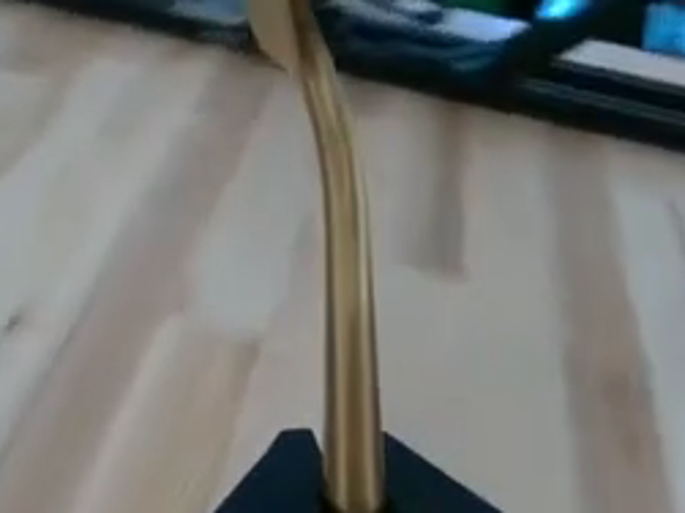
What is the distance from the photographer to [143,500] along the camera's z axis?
299 millimetres

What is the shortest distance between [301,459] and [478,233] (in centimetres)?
40.6

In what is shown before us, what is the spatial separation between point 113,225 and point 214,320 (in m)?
0.082

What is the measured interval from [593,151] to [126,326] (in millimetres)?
360

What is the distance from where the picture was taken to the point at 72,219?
0.424 meters

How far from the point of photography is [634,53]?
73.7 cm

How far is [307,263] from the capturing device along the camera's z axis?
434 millimetres

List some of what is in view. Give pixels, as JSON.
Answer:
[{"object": "gold fork", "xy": [334, 285]}]

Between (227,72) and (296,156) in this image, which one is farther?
(227,72)

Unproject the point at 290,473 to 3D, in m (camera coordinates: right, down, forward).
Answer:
(-0.005, 0.022, 0.090)

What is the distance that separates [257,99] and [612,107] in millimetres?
243

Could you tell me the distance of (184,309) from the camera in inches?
15.26

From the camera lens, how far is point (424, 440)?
35.2 cm

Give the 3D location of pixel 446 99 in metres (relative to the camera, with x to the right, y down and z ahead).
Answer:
(0.069, -0.107, 0.625)

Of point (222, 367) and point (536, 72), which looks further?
point (536, 72)

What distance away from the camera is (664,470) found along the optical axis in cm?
36.9

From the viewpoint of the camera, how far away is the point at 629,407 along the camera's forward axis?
39.7 cm

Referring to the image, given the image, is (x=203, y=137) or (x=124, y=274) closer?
(x=124, y=274)
